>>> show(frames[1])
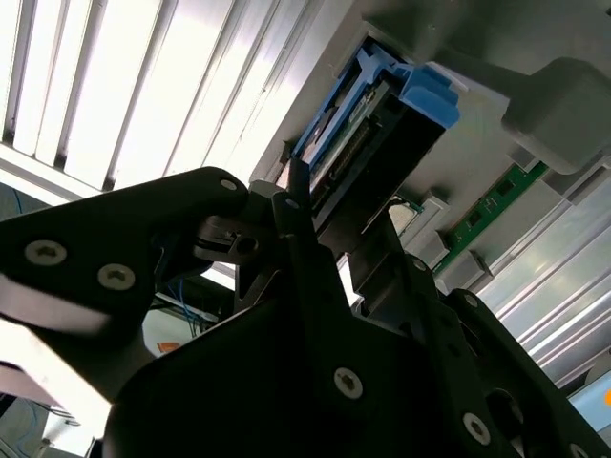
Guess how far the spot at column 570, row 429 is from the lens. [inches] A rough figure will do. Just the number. 3
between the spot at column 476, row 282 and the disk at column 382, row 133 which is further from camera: spot at column 476, row 282
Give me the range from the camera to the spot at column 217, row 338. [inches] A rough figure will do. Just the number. 3
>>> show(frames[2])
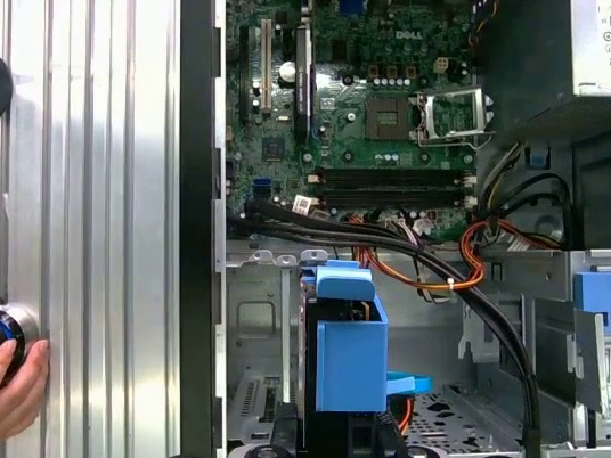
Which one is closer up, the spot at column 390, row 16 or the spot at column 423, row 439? spot at column 423, row 439
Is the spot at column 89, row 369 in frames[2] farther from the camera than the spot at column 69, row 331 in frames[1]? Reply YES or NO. YES.
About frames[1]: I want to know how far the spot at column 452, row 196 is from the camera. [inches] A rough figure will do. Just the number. 11
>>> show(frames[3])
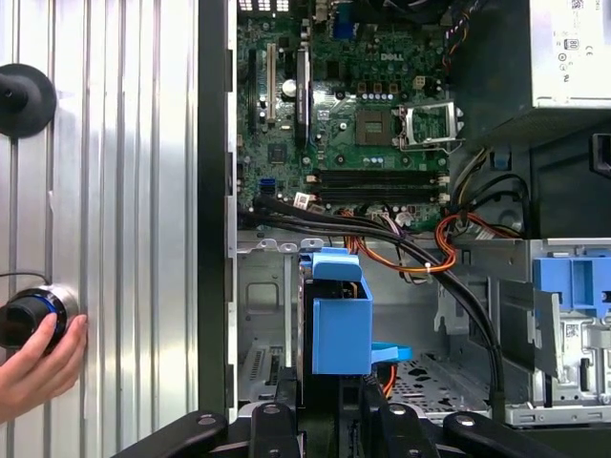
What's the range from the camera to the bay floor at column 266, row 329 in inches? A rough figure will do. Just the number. 17
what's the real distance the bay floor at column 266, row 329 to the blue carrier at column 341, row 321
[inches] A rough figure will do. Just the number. 13
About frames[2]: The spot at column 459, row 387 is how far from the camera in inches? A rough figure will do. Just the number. 17
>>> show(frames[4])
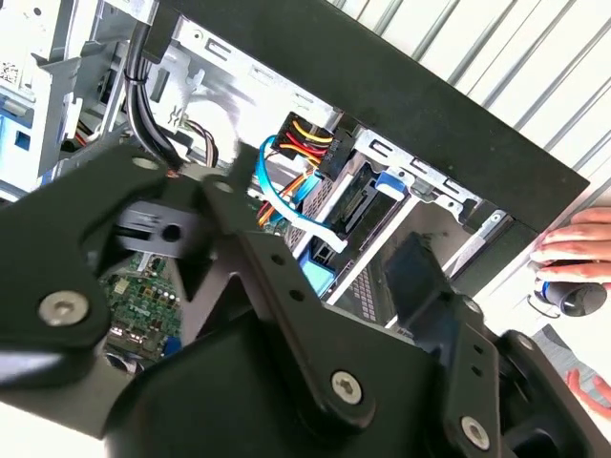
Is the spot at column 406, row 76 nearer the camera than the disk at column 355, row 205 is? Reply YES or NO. YES.
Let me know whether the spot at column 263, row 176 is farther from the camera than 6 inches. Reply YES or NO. YES.
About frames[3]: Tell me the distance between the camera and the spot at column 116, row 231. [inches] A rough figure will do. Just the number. 17
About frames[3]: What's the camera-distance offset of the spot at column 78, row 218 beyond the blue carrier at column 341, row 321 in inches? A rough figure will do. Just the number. 12
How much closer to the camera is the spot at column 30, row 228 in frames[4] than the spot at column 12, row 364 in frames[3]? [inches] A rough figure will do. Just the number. 12
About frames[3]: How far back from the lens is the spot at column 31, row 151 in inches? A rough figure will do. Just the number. 17
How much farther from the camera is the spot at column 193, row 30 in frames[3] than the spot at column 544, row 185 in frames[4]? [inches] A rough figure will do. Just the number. 10
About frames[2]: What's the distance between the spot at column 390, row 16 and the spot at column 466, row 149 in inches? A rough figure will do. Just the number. 6
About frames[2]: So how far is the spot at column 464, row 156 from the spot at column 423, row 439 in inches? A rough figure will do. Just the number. 10
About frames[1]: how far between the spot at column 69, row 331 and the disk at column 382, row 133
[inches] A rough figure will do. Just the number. 4
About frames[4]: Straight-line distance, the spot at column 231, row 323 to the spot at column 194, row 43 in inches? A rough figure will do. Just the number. 6
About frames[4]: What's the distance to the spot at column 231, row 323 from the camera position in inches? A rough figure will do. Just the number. 3
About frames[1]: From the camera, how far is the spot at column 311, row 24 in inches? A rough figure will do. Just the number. 9
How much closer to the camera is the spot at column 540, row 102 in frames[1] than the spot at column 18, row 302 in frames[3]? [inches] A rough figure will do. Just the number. 10
